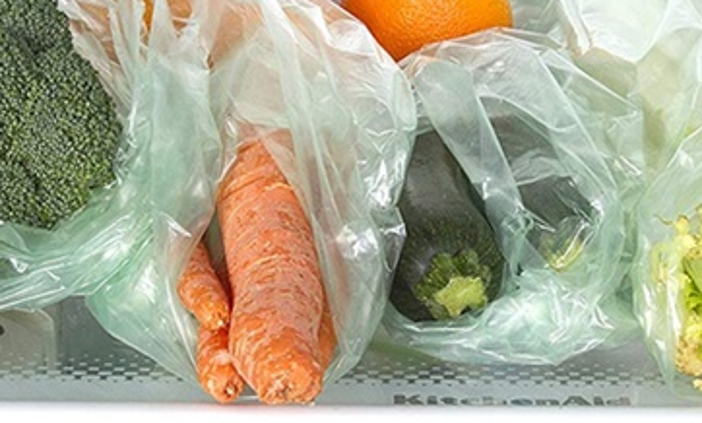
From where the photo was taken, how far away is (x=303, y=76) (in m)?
0.80

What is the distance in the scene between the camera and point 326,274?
2.38 ft

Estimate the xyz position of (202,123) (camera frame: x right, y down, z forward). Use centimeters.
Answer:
(-8, -5, 76)

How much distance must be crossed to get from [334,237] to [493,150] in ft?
0.33

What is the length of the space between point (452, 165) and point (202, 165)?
131 millimetres

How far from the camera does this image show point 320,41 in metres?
0.83

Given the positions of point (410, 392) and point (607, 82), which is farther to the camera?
point (607, 82)

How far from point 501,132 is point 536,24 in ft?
0.60

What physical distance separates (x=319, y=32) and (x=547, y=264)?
0.63 feet

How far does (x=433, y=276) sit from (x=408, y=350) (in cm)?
5

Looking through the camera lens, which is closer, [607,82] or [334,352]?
[334,352]

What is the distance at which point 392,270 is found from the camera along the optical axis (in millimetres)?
741

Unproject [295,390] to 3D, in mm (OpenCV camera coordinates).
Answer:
(-24, 80, 654)

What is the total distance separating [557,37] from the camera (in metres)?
0.88

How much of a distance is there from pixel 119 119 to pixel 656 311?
0.29m

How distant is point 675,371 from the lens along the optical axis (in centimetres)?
72

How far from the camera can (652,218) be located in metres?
0.73

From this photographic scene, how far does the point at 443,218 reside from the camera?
0.74 m

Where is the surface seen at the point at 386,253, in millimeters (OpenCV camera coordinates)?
(18, 21, 738)

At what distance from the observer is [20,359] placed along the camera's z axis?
2.46ft
